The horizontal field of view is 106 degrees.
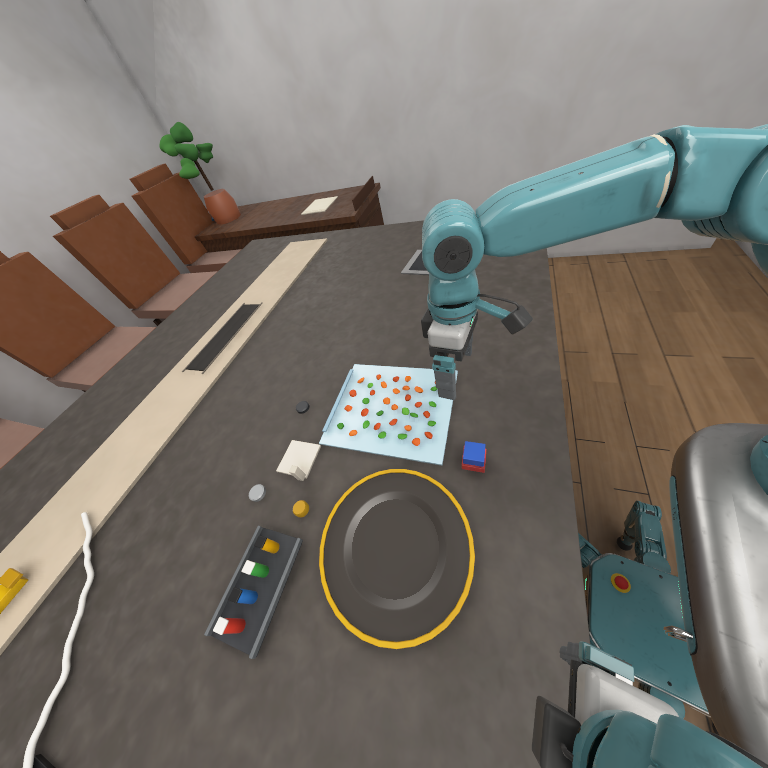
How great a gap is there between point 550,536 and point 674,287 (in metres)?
2.266

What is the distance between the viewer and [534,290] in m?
1.020

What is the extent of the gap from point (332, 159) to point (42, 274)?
6.579ft

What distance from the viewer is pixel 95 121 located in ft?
6.658

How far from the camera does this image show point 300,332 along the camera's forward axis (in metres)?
1.168

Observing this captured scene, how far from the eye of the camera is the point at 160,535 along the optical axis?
2.401ft

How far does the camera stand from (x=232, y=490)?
770 mm

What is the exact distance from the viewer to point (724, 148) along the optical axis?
0.766 ft

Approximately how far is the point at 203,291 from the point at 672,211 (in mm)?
1914

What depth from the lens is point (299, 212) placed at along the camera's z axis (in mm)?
2203

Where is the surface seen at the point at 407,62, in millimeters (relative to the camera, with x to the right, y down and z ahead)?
(143, -1953, 1749)

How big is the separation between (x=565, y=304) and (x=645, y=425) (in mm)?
981

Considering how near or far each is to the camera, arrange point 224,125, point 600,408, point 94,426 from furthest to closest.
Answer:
point 224,125
point 600,408
point 94,426

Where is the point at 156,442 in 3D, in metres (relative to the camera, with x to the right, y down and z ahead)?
(-0.733, 0.189, 0.928)

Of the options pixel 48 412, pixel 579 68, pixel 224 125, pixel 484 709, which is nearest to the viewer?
pixel 484 709

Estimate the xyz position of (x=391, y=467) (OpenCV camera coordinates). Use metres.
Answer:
(0.019, 0.207, 0.713)

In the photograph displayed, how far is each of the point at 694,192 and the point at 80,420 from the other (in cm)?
170.9

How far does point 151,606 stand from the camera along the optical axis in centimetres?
62.9

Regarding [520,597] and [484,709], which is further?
[520,597]

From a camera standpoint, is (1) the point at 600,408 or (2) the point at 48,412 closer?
(1) the point at 600,408

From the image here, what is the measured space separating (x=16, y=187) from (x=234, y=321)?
1.815 metres

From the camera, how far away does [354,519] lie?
0.642m

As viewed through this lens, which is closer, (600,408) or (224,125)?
(600,408)
